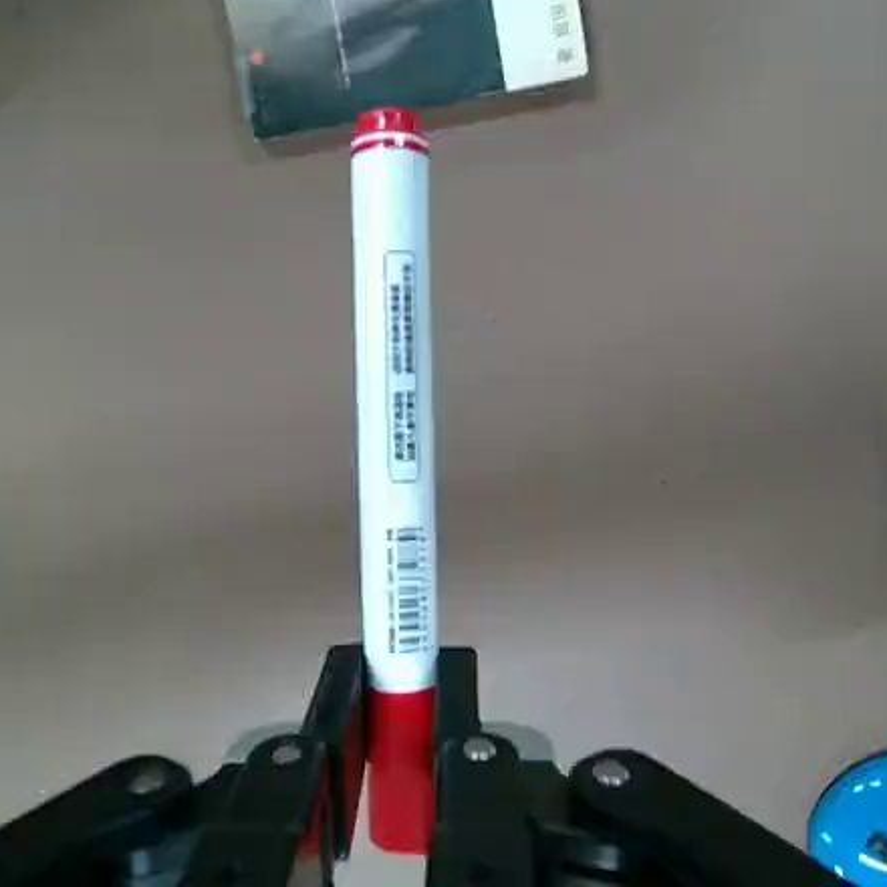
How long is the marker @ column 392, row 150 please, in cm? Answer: About 14.2 cm
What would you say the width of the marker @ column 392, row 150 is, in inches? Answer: About 0.6 in
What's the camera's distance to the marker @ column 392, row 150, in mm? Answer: About 151 mm
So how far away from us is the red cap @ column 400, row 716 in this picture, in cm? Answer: About 14.6 cm
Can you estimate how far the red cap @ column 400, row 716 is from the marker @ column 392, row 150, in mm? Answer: About 108 mm
